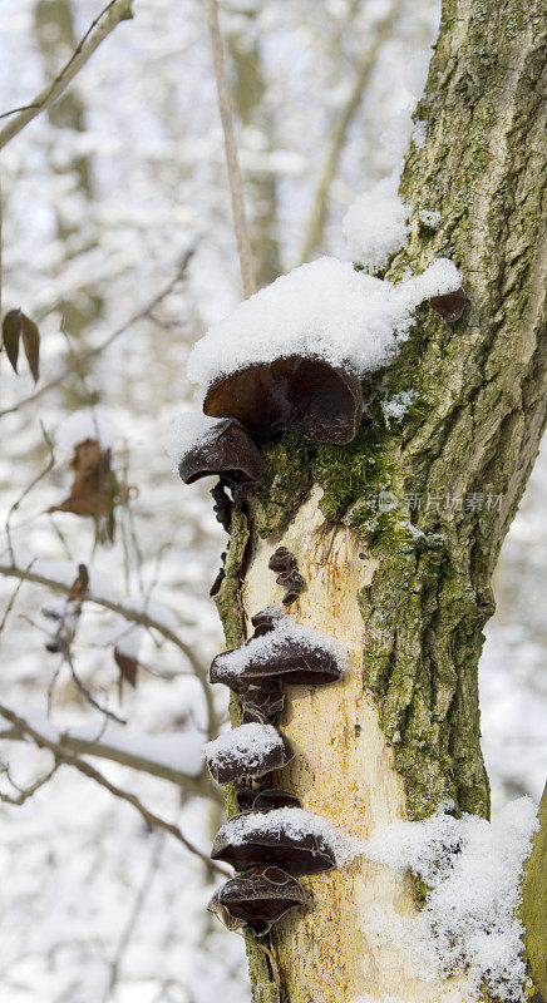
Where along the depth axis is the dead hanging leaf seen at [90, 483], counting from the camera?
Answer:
Roughly 0.747 m.
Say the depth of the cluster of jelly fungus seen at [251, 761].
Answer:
Roughly 0.411 m.
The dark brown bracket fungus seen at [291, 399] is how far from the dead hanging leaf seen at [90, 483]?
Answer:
Roughly 0.332 m.
